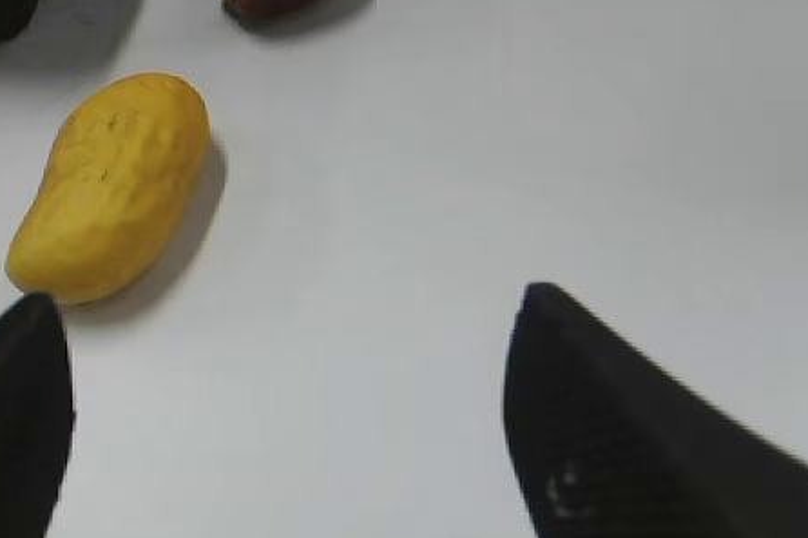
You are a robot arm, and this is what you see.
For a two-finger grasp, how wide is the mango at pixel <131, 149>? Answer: 6 cm.
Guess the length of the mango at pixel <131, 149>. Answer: 11 cm.
